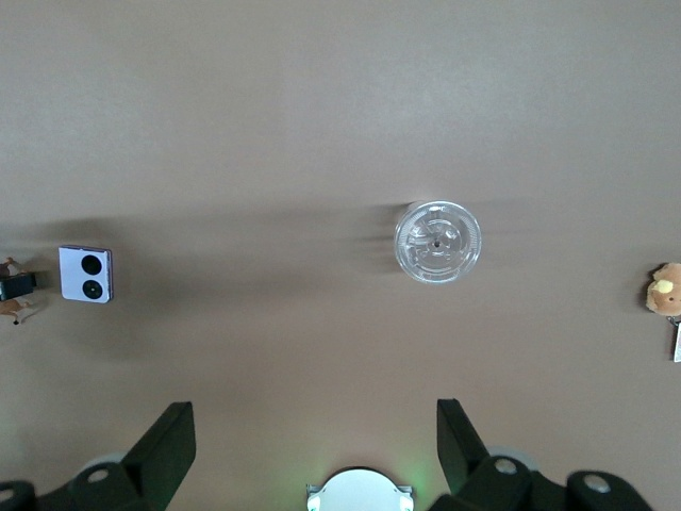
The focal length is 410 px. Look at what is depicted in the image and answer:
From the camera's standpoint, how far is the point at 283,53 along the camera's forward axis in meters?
0.552

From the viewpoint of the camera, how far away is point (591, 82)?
0.546 metres

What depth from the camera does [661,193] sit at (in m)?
0.579

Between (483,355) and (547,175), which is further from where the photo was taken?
(483,355)

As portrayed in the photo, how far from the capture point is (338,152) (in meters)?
0.583

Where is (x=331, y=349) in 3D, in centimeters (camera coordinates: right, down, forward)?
(-1.9, 14.8, 66.0)

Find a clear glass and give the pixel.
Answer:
(436, 241)

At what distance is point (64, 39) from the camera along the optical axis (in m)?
0.558

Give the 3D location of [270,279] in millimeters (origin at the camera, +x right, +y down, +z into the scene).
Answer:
(-111, 34, 634)

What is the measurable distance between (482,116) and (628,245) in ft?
0.952

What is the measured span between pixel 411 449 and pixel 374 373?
0.161 metres

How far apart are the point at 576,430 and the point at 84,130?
90.1cm

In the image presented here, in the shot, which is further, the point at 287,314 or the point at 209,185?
the point at 287,314

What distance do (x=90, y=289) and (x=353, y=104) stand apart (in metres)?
0.484

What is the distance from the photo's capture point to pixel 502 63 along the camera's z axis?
54.4 centimetres

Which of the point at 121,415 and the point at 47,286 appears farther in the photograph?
the point at 121,415

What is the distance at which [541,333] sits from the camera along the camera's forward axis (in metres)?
0.640

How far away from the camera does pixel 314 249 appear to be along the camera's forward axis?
0.620m
